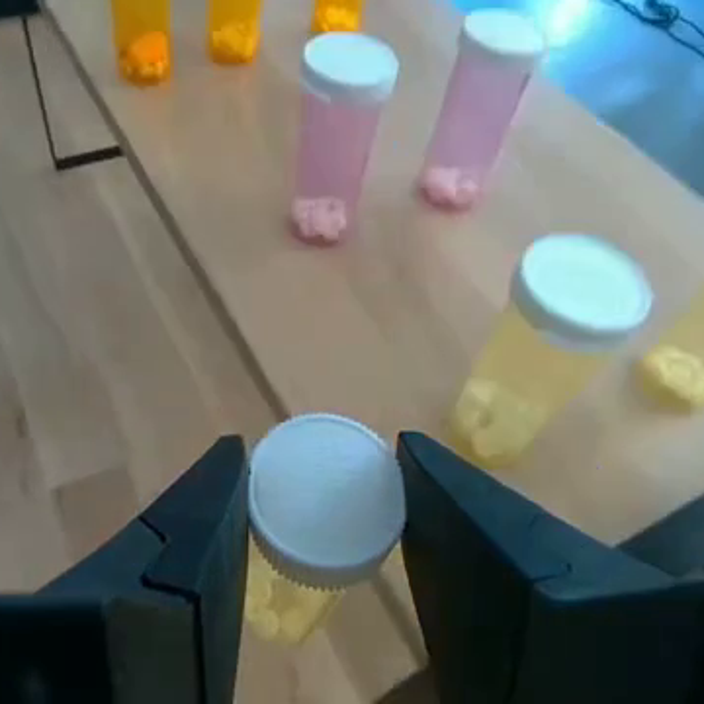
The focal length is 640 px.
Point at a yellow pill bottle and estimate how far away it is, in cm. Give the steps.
Position in the image: (579, 292)
Edges: (500, 315), (581, 389)
Size in the image = √((581 - 500)² + (389 - 315)²) = 110 px
True size ≈ 2.4 cm
Distance from the camera = focal length · true size / size in the image = 640 · 2.4 / 110 = 14.0 cm
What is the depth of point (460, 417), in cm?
17.3
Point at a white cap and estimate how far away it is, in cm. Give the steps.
Position in the image: (323, 482)
Edges: (326, 415), (326, 587)
Size in the image = 587 - 415 = 172 px
True size ≈ 2.6 cm
Distance from the camera = focal length · true size / size in the image = 640 · 2.6 / 172 = 9.7 cm
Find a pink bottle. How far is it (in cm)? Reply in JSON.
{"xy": [501, 45], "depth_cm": 18.3}
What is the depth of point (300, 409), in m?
0.177
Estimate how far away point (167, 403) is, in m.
0.345
